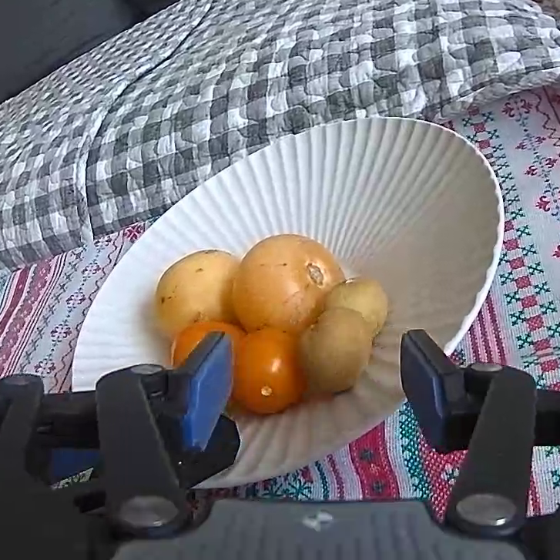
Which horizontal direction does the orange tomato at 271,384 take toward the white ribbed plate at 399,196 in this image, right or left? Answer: right
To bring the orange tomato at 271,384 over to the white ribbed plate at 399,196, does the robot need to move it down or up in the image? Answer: up
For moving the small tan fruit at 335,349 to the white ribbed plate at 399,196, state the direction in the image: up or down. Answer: up
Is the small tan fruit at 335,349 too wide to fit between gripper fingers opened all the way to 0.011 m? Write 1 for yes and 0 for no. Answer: 1
